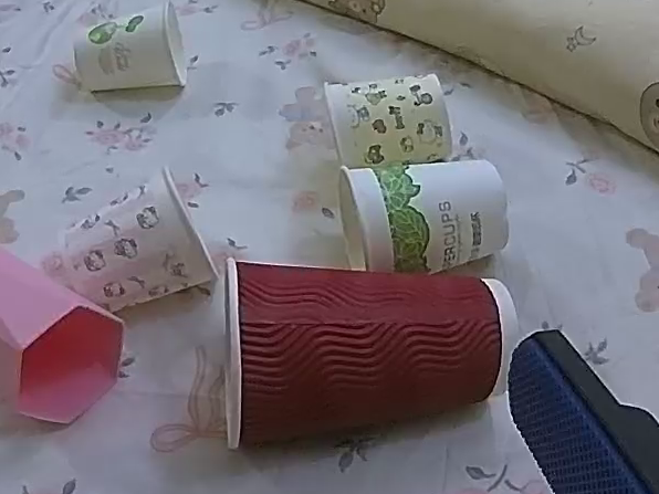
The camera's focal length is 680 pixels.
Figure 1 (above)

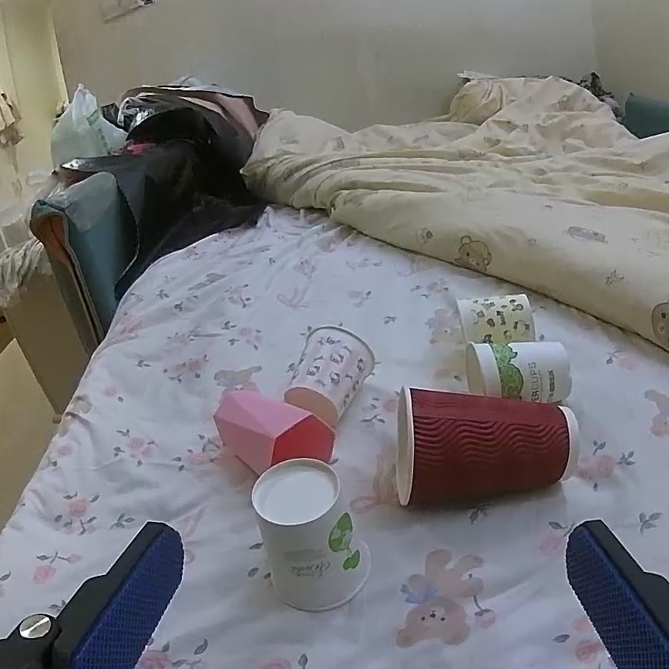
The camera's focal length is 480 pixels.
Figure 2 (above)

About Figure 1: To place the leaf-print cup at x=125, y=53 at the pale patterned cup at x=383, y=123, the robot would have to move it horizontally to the right in the image.
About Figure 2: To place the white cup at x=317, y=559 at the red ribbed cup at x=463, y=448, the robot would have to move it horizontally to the right in the image.
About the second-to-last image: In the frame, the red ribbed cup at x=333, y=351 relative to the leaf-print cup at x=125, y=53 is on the right.
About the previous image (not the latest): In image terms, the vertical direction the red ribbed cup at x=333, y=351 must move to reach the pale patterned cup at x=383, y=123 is up.
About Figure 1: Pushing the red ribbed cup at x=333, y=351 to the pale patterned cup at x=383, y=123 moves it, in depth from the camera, farther
